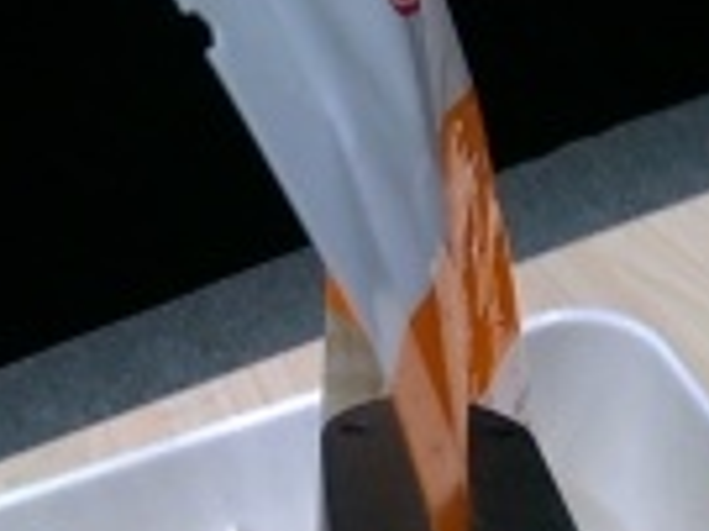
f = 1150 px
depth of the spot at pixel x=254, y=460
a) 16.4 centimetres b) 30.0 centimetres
b) 30.0 centimetres
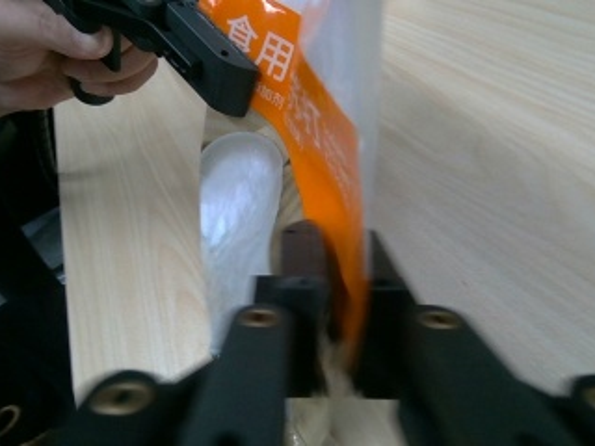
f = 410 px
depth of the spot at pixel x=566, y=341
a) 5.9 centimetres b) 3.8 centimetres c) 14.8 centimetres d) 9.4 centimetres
c) 14.8 centimetres
